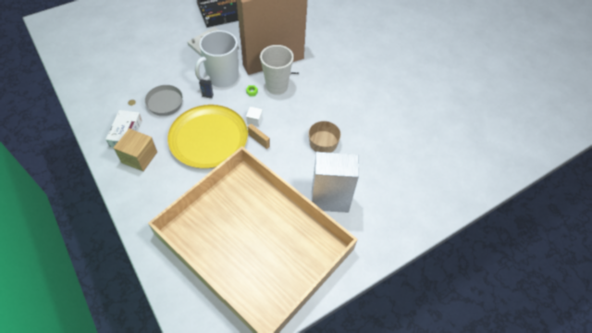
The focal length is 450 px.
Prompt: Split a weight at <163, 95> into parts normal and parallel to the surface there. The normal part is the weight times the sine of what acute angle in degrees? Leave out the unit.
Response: 89

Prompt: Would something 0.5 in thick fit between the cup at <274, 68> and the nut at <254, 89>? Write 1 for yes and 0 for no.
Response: 1

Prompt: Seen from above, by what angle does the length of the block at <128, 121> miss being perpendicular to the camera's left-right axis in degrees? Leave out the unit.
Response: 5

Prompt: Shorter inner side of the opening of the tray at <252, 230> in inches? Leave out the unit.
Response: 9.3

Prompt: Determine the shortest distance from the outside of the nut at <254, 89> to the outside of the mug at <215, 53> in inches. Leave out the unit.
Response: 1.5

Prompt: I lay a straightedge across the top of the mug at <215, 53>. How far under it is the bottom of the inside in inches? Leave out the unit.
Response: 4.1

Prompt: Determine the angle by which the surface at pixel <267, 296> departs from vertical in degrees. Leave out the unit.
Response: 90

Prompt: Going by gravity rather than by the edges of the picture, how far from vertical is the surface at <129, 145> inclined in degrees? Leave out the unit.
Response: 90

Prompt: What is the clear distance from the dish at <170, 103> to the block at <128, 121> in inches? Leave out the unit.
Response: 1.0

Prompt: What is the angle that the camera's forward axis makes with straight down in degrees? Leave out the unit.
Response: 33

